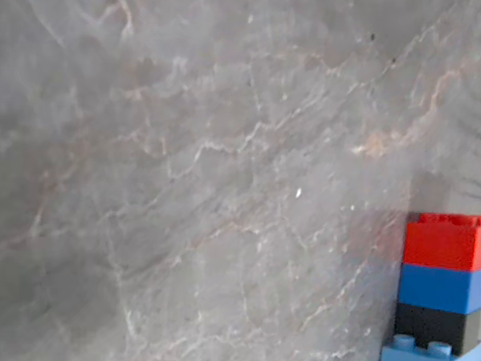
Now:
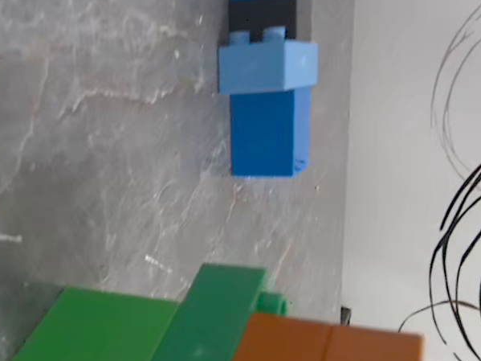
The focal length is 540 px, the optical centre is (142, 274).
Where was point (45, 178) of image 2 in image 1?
out of view
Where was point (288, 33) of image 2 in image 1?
[454, 350]
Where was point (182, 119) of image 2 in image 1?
out of view
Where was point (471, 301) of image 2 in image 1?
out of view
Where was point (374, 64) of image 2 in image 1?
out of view
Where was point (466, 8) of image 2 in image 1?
out of view
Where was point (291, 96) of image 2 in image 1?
out of view
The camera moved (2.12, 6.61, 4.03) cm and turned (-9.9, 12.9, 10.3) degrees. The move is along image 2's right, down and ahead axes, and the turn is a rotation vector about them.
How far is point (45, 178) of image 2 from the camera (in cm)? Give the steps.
Match in image 1: out of view, so can't triangulate
Depth ≈ 14.9 cm
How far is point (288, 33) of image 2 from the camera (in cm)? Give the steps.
Match in image 1: (454, 350)
Lens distortion: small, but non-square pixels can throw off triangulation
Depth ≈ 24.4 cm
